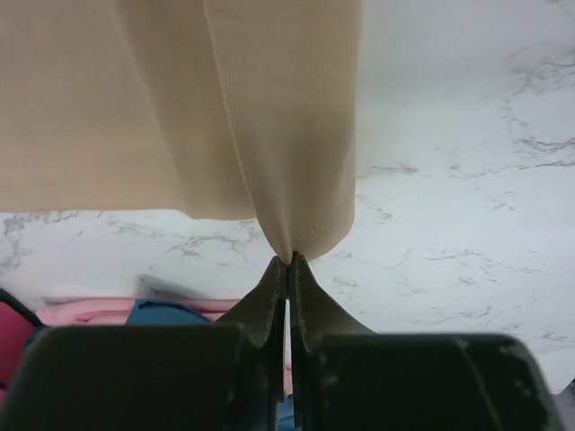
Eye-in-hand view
Which is further off, pixel 337,160 or pixel 23,185? Answer in a sentence.
Given pixel 337,160 and pixel 23,185, the farther one from the lens is pixel 23,185.
depth of pixel 397,224 relative to pixel 66,69, how much more
Answer in a sentence.
The front-to-back separation from pixel 66,69 back to pixel 397,224 is 4.2 cm.
What distance is there between pixel 318,333 and pixel 337,160? Answer in a sentence.
The real-world distance between pixel 318,333 and pixel 337,160 is approximately 10.1 cm.
